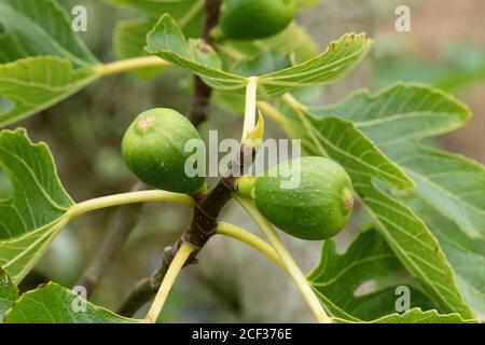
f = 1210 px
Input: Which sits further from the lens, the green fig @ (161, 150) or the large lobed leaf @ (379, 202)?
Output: The large lobed leaf lies farther out.
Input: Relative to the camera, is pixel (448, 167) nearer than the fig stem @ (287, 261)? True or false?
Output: False
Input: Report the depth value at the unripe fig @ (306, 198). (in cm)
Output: Estimated at 50.1 centimeters.
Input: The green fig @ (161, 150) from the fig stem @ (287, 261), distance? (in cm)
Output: 7.3 centimeters or so.
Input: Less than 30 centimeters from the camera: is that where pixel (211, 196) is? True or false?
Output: False
